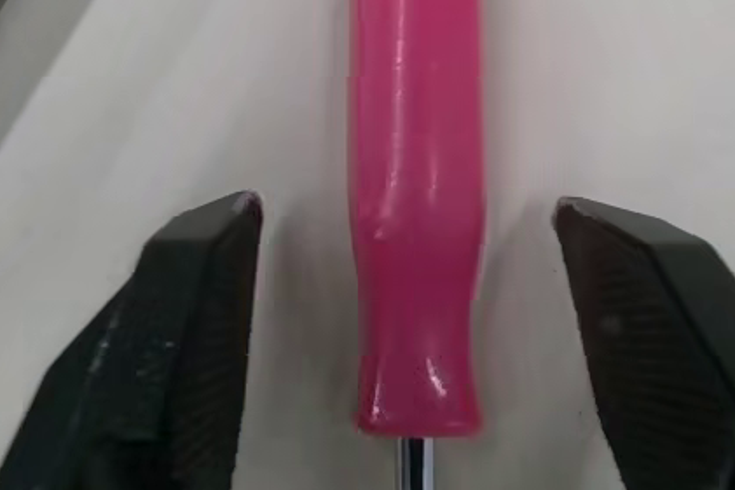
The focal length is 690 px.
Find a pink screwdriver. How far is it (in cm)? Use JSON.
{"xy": [418, 176], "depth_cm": 9.9}
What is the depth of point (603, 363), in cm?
9.1
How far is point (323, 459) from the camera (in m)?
0.10
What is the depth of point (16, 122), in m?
0.12
